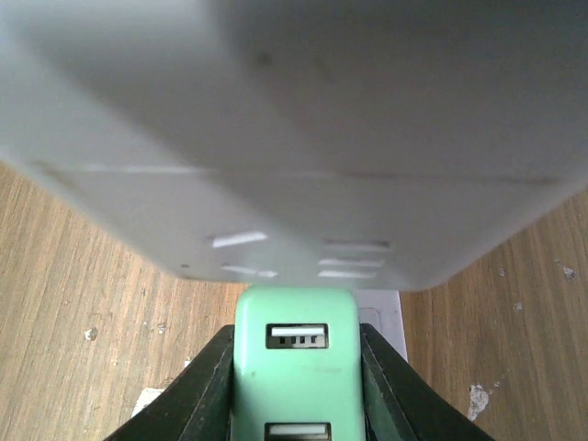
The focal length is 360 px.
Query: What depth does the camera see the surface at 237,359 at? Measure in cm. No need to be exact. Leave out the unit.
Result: 7
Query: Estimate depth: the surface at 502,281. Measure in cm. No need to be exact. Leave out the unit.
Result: 15
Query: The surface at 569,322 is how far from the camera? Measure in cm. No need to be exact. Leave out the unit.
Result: 15
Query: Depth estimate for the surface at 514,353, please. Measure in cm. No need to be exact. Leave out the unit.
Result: 14
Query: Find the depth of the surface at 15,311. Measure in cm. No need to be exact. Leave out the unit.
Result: 14
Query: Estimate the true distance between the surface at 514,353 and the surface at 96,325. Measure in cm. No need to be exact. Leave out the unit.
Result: 17
